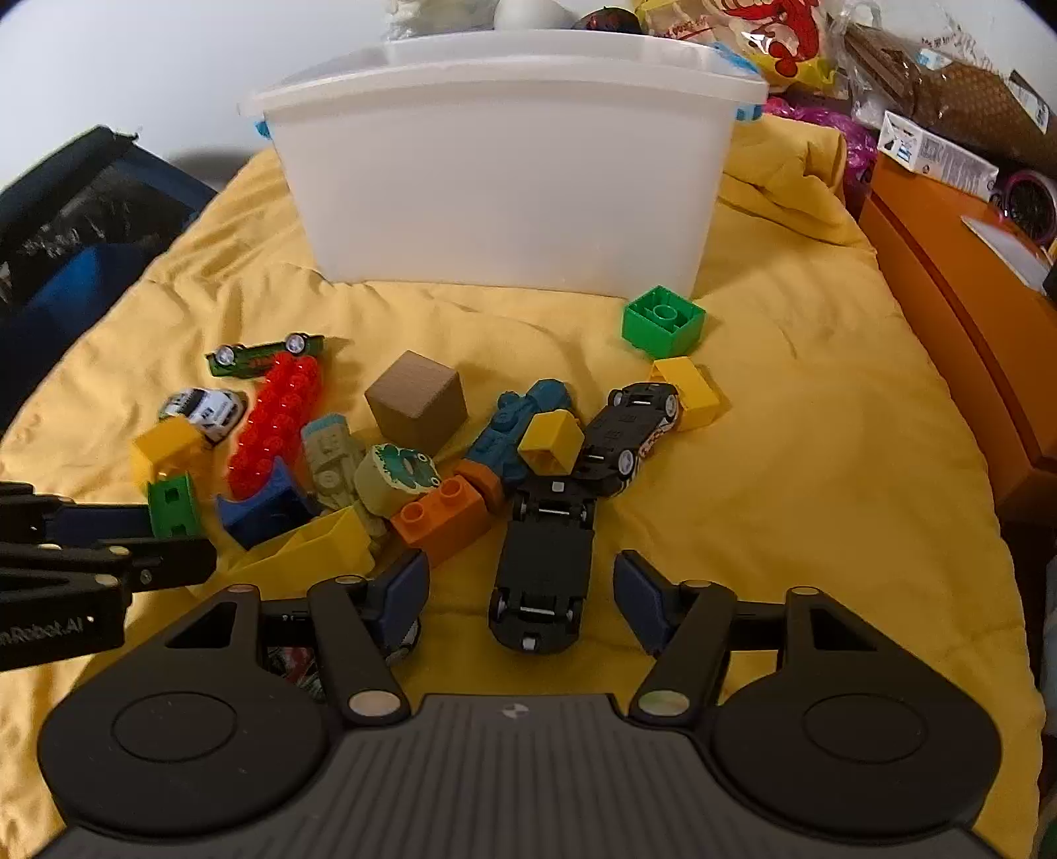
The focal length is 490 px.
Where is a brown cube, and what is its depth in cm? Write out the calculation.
Position in the image: (417, 400)
Edge pixels: (384, 371), (453, 436)
Size in the image = √((453 − 384)² + (436 − 371)²) = 95 px
Actual size ≈ 4.1 cm
Distance = focal length × actual size ÷ size in the image = 490 × 4.1 ÷ 95 = 21.1 cm
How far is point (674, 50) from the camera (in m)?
0.257
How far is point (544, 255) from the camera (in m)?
0.259
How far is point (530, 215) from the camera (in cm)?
23.8
